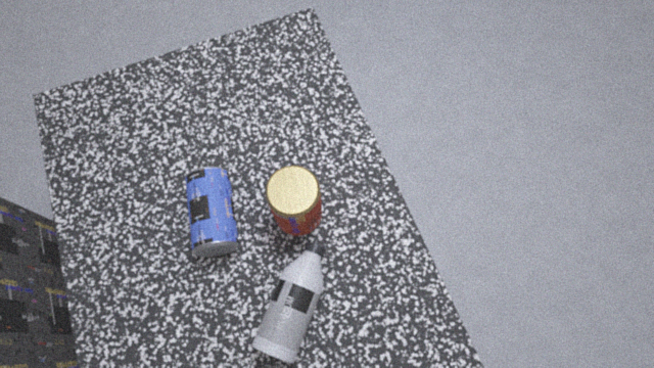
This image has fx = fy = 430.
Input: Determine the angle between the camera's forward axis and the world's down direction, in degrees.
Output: around 21 deg
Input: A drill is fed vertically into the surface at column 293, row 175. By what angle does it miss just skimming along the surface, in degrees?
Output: around 90 deg
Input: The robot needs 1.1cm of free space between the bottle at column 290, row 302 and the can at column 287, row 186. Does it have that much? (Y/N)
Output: Y
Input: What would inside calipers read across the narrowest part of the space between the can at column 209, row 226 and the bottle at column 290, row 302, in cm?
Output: around 7.7cm
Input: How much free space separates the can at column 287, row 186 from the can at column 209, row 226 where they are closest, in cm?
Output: around 5.6cm
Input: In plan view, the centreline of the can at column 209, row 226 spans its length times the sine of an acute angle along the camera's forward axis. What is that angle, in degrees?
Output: around 78 deg
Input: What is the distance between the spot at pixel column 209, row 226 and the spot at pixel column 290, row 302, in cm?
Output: around 15.4cm
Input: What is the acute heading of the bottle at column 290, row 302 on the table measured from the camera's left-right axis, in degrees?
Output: around 69 deg
